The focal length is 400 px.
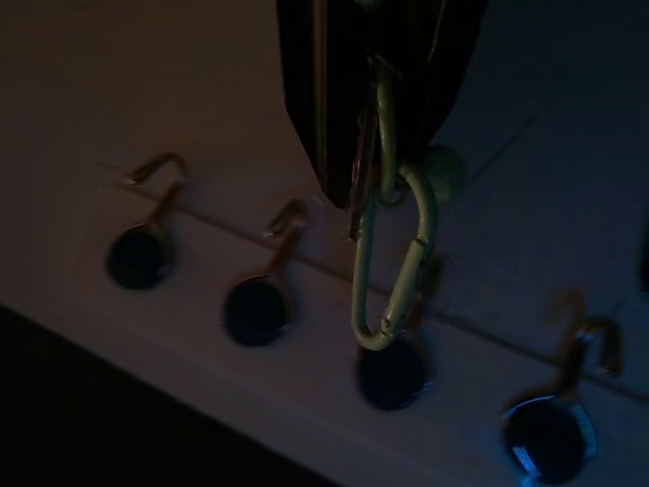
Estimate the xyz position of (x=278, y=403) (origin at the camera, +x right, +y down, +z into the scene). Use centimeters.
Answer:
(-1.5, 5.0, 13.3)

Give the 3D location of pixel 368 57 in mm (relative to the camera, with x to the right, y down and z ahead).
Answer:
(7, -32, 67)

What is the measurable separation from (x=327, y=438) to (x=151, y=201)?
0.341ft

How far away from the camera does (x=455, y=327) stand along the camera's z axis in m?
0.12

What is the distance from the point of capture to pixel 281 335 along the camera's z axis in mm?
133

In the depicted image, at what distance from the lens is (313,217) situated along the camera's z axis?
134 mm

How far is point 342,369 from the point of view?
0.13m

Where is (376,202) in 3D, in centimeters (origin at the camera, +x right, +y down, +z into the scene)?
(1.1, -1.0, 8.2)

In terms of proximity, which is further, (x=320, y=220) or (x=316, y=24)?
(x=320, y=220)

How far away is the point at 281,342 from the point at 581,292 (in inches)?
3.64

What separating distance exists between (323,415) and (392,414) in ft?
0.07

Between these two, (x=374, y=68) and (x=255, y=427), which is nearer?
(x=374, y=68)

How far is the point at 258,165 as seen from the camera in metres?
0.14

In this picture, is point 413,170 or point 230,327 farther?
point 230,327

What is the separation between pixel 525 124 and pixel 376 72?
7.1 centimetres

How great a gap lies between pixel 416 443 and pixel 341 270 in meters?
0.06

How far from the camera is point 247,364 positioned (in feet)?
0.45

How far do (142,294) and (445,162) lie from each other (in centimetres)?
11.9

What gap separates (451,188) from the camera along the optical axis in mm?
82

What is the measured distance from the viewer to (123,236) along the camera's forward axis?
14.9 cm

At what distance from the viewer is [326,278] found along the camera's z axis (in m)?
0.13
